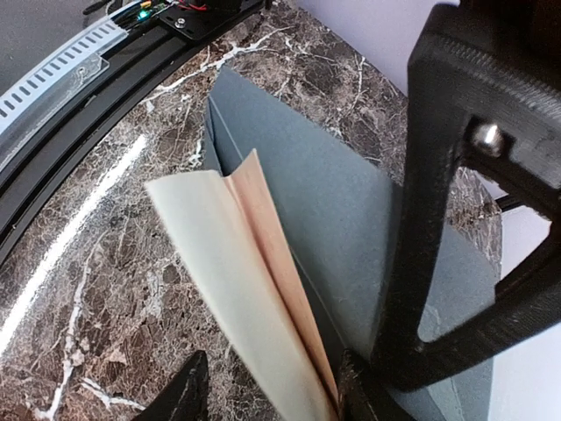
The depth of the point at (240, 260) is 9.7 cm.
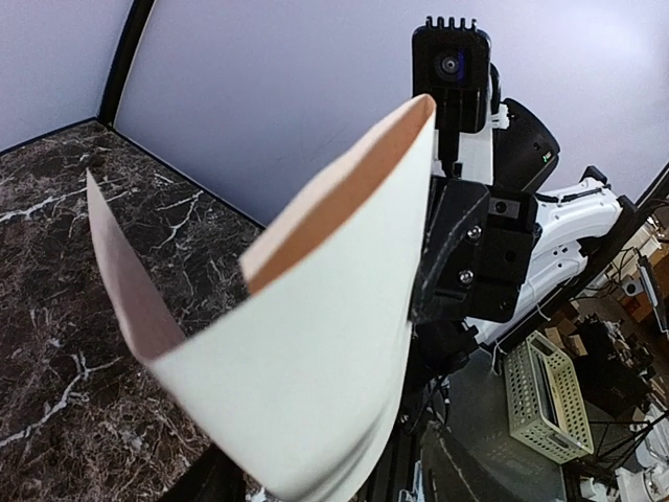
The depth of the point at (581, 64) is 43.0 cm.
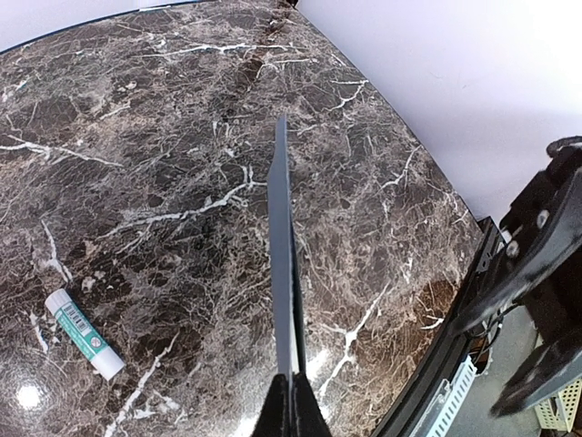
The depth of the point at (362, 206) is 43.9 cm.
